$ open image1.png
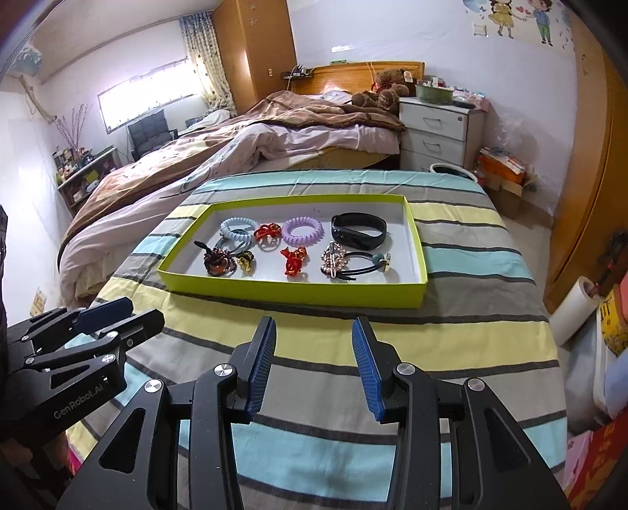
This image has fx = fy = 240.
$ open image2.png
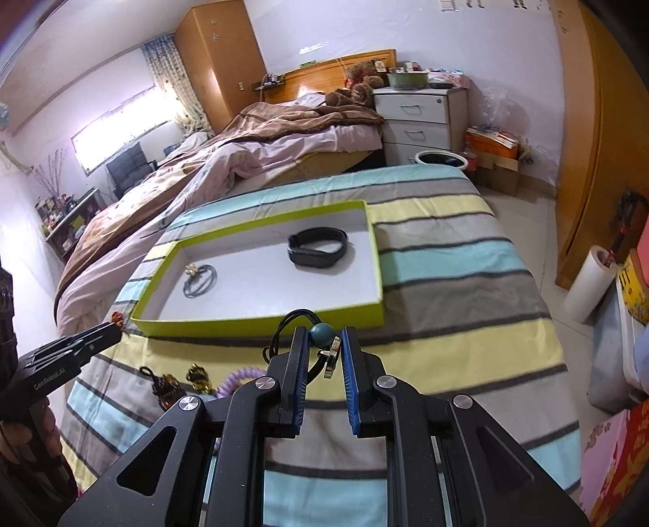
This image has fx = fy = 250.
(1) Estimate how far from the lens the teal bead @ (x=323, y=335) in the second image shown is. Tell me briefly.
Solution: 0.119m, roughly.
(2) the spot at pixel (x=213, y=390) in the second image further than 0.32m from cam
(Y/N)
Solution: N.
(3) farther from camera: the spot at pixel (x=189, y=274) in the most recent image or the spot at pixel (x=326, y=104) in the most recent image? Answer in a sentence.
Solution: The spot at pixel (x=326, y=104) in the most recent image lies farther out.
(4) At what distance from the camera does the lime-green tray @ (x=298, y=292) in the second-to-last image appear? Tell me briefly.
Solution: Roughly 0.207m from the viewpoint.
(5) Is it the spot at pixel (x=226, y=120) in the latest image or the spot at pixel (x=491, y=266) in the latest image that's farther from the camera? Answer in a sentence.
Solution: The spot at pixel (x=226, y=120) in the latest image lies farther out.
